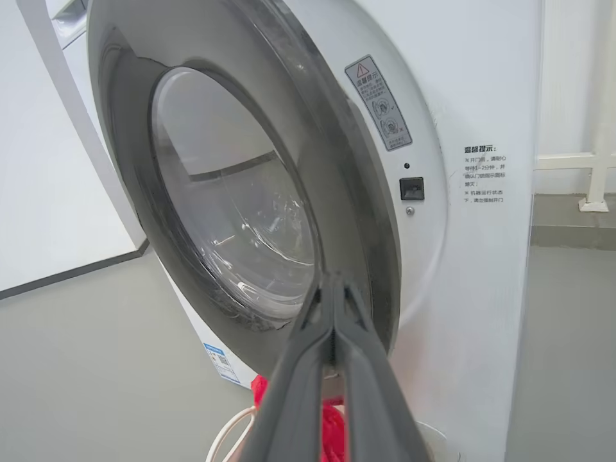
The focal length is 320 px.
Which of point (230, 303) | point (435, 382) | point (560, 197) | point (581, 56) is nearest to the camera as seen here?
point (435, 382)

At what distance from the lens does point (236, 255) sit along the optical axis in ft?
1.644

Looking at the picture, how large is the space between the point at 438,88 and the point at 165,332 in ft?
3.282

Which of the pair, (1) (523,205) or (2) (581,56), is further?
(2) (581,56)

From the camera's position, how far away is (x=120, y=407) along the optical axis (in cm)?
75.3

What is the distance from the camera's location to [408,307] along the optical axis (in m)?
0.346

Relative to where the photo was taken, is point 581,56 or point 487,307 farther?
point 581,56

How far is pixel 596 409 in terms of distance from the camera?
0.493m

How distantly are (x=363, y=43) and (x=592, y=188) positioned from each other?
0.999 m

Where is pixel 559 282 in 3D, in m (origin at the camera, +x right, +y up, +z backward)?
(0.655, -0.135, -0.773)

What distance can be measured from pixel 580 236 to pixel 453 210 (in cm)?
88.6

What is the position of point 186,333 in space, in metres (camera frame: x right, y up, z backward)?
(-0.357, -0.302, -0.934)

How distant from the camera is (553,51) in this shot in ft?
2.705

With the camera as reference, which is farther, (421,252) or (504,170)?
(421,252)

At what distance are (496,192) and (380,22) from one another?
16.0cm

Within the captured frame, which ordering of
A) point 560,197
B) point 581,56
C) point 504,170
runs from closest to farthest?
point 504,170
point 581,56
point 560,197

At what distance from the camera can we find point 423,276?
0.327 meters

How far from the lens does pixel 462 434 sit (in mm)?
388

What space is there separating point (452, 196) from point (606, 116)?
3.001 ft

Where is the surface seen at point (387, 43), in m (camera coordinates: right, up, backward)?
(0.063, 0.149, -0.244)

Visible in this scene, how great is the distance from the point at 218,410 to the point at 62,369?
571 millimetres

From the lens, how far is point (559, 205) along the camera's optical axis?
95.5cm

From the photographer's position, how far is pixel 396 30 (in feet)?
0.750
